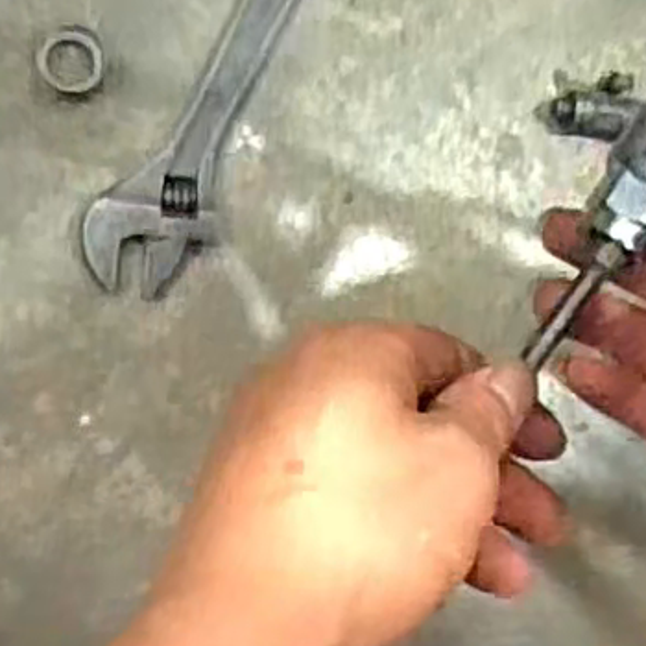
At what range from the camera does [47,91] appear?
575 mm

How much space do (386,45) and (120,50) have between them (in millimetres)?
136

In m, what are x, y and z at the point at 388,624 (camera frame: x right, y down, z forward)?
(0.015, 0.068, 0.272)

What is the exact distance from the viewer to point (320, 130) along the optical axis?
2.008 feet

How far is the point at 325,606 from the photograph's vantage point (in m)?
0.26

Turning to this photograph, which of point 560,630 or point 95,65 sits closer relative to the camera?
point 95,65

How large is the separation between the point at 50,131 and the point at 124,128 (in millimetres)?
36

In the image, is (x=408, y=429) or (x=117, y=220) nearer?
(x=408, y=429)

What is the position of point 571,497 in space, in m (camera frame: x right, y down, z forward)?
(0.130, 0.092, 0.650)

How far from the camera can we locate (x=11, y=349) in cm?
56.7

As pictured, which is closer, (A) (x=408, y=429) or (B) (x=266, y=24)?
(A) (x=408, y=429)

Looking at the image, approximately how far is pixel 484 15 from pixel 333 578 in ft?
1.43

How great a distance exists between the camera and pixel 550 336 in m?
0.35

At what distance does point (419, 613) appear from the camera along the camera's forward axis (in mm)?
277

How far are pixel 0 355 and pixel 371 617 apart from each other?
0.34m

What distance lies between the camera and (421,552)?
0.896ft

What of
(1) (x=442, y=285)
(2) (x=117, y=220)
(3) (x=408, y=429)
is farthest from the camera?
(1) (x=442, y=285)

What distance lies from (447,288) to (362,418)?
0.34 m

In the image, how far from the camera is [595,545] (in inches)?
25.67

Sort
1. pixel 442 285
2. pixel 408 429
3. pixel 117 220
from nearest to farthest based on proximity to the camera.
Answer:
pixel 408 429, pixel 117 220, pixel 442 285

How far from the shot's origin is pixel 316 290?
0.60m

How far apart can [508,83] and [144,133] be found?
193 mm

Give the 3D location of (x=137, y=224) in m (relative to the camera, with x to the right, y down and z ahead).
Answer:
(-0.088, -0.047, 0.570)
